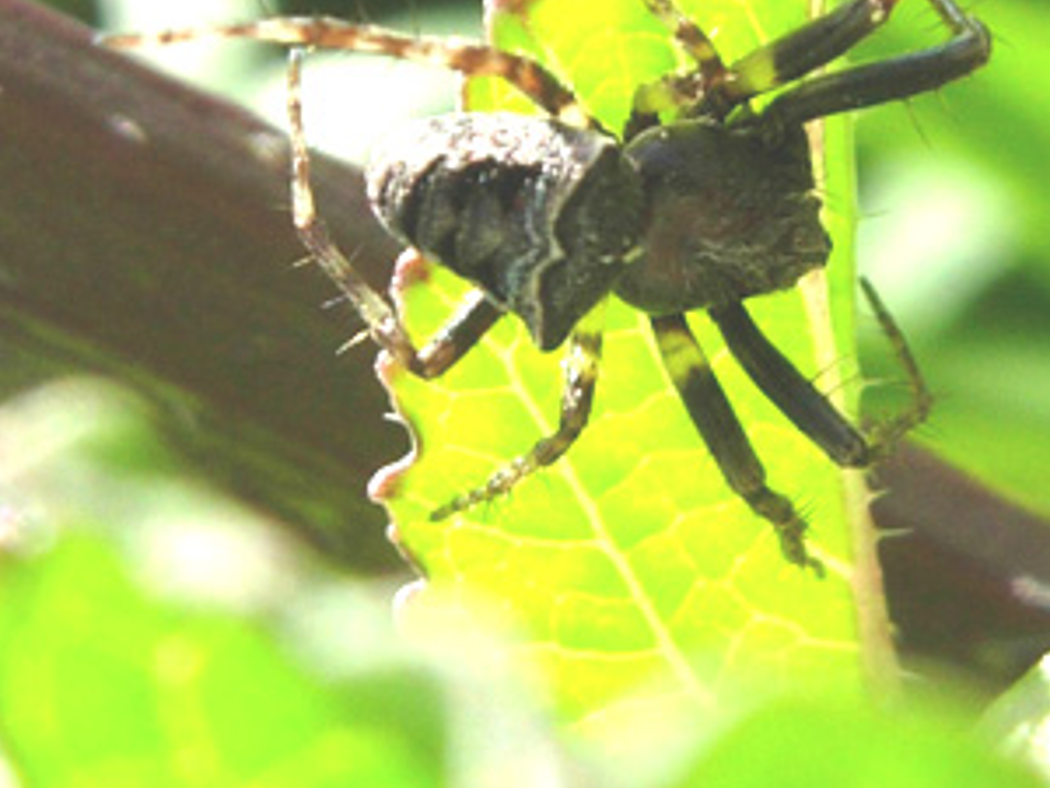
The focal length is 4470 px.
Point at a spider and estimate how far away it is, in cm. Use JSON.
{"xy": [642, 197], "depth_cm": 13.0}
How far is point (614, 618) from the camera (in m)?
0.09
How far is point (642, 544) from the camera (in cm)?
9.3
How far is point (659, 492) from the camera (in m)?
0.09
